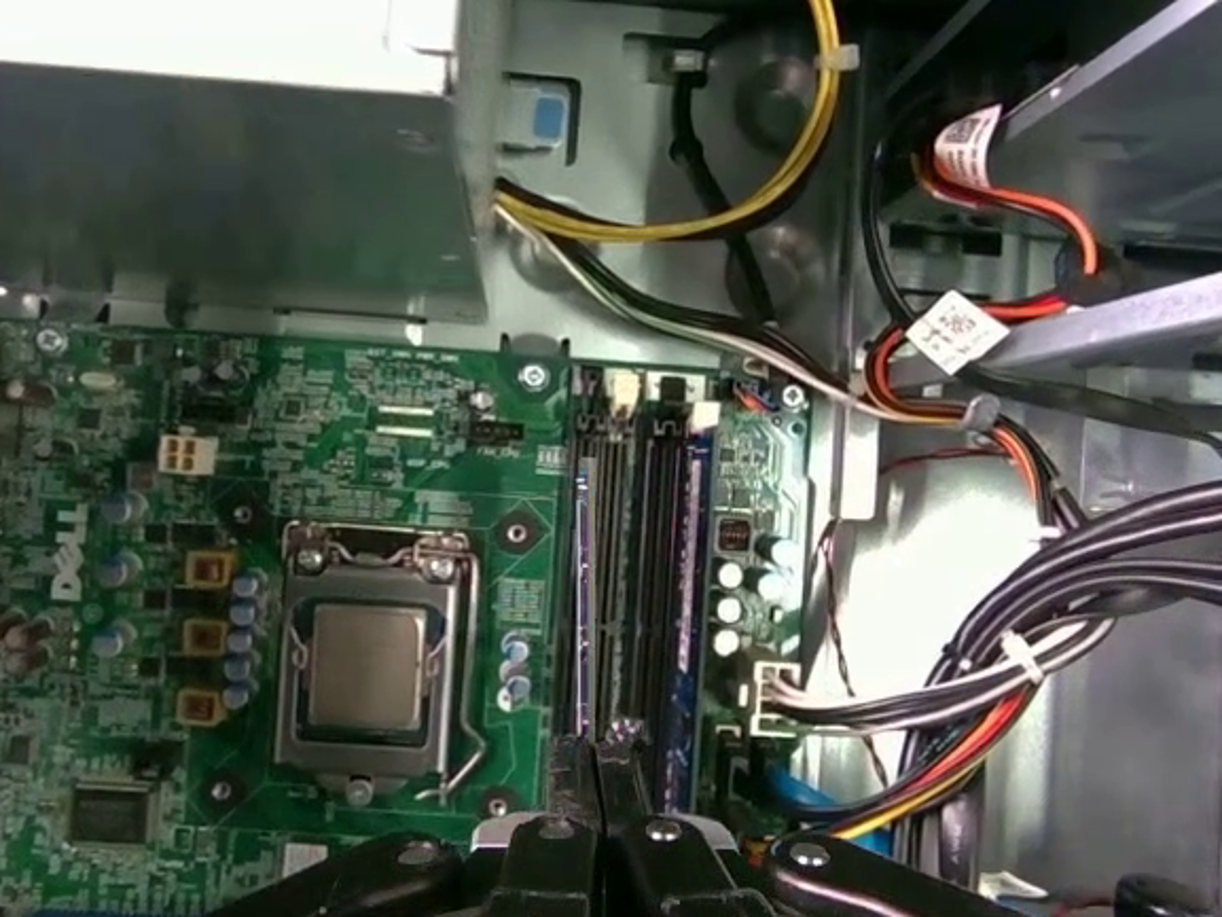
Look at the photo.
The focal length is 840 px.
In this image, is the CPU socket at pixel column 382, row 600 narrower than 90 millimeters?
Yes.

